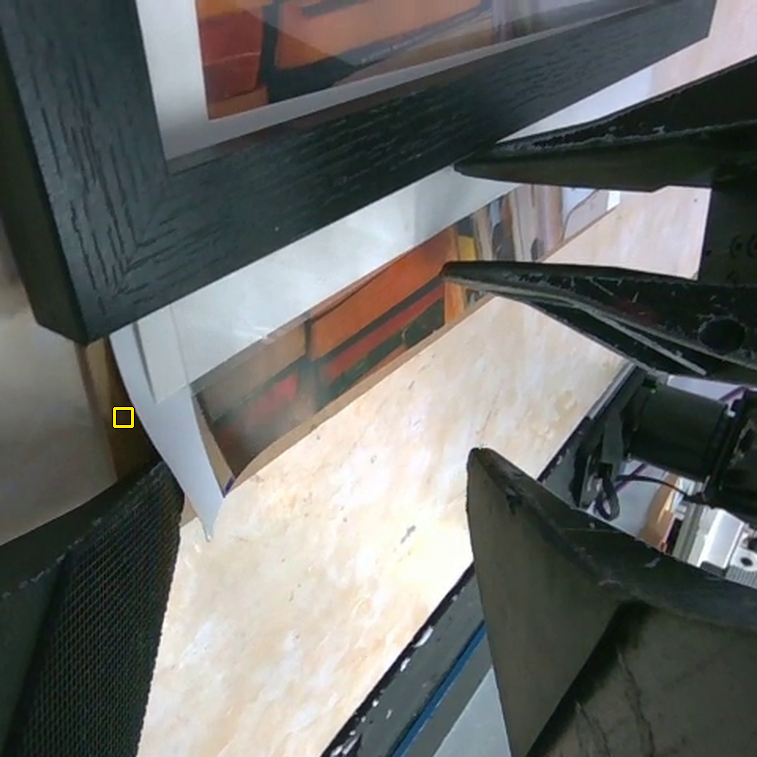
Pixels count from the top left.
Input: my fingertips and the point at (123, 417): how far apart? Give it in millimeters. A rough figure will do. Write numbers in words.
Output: Forty-three millimetres
